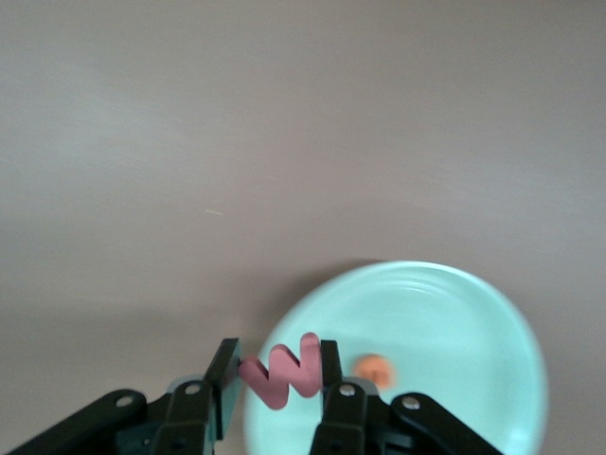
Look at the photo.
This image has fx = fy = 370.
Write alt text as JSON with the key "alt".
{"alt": "A black gripper holds a pink zigzag-shaped piece by a mint green plate with a small orange object on it."}
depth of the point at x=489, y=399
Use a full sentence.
Judging by eye, the point at x=489, y=399 is 26.1 centimetres from the camera.
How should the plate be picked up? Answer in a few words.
Grip it by the rim
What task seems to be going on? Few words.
Placing a pink zigzag piece on a plate
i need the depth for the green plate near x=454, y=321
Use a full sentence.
The distance between the camera and the green plate near x=454, y=321 comes out to 25.4 centimetres.
